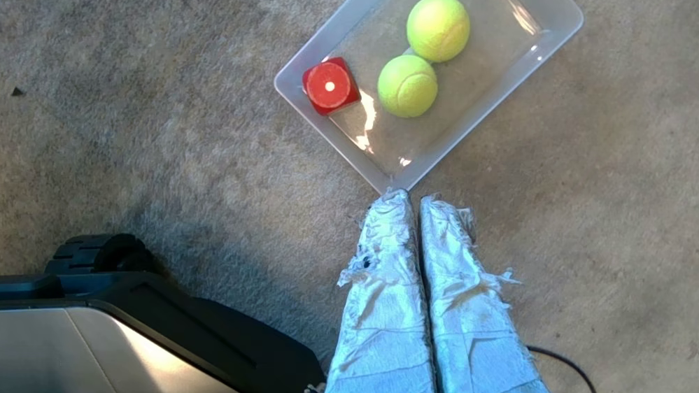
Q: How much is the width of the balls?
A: 0.061 meters
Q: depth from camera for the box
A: 0.480 meters
